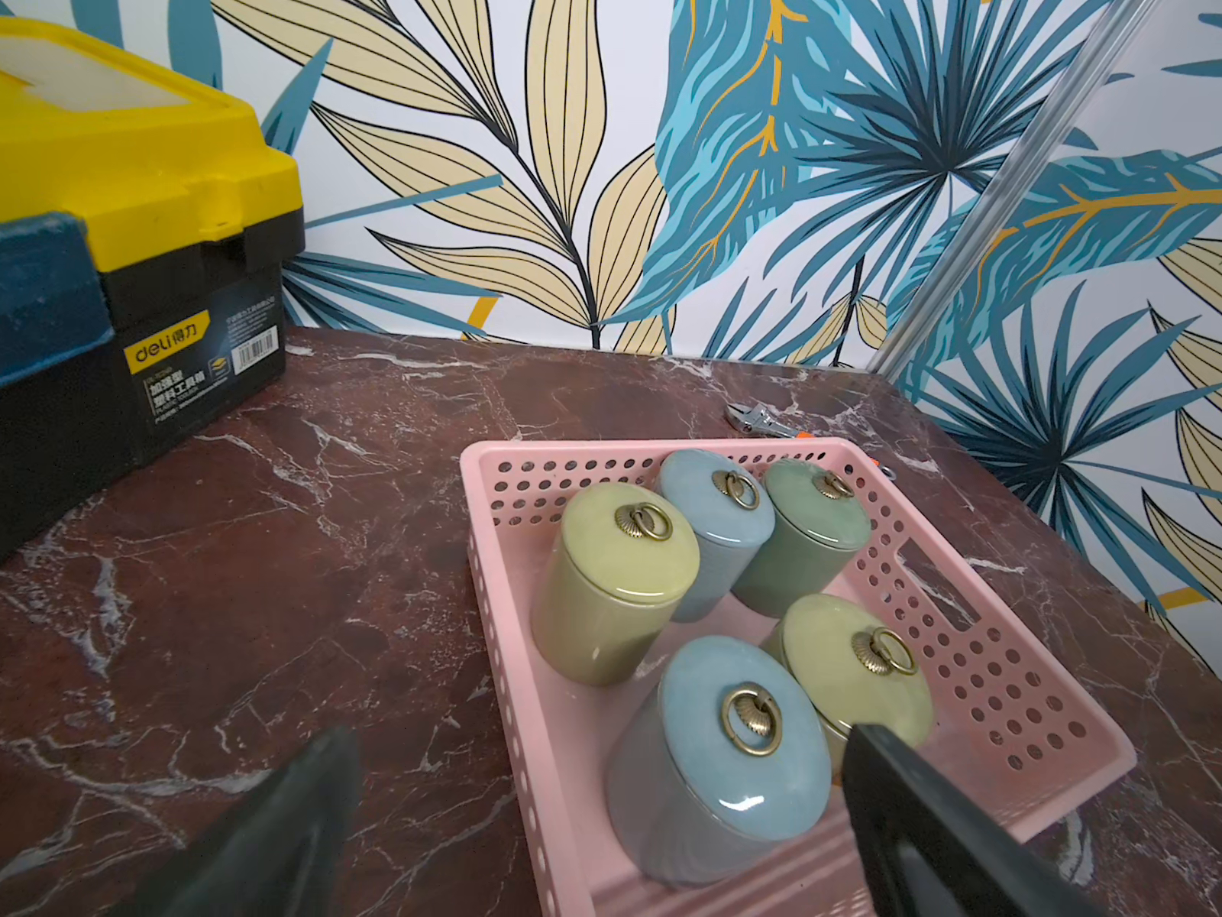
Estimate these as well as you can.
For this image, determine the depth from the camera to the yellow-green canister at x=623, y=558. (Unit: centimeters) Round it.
26 cm
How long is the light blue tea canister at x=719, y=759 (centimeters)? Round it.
11 cm
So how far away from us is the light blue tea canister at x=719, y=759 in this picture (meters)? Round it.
0.20 m
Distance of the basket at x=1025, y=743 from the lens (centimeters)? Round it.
33 cm
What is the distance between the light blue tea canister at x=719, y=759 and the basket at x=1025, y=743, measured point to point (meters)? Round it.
0.27 m
